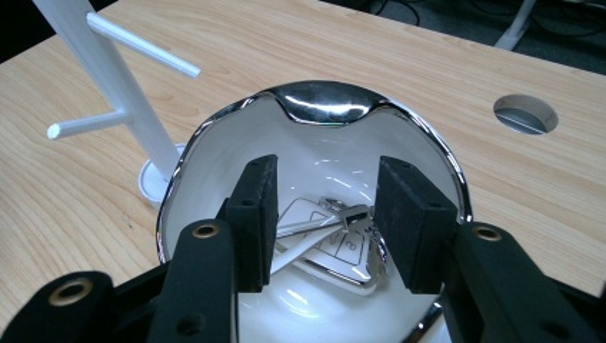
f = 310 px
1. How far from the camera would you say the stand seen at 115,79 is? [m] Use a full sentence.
The photo places the stand seen at 115,79 at a depth of 0.167 meters.
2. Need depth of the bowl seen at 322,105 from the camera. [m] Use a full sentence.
In camera coordinates, the bowl seen at 322,105 has a depth of 0.127 meters.
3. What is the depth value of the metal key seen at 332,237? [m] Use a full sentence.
Looking through the camera, the metal key seen at 332,237 is about 0.173 meters away.
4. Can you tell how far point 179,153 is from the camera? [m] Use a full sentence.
The range from the camera to point 179,153 is 0.235 meters.
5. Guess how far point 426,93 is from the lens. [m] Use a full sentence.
Seen from the camera, point 426,93 lies at a depth of 0.293 meters.
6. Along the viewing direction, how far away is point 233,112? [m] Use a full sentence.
From the lens, point 233,112 is about 0.145 meters away.
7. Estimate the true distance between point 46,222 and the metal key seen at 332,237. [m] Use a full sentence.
Going straight from point 46,222 to the metal key seen at 332,237 covers 0.233 meters.
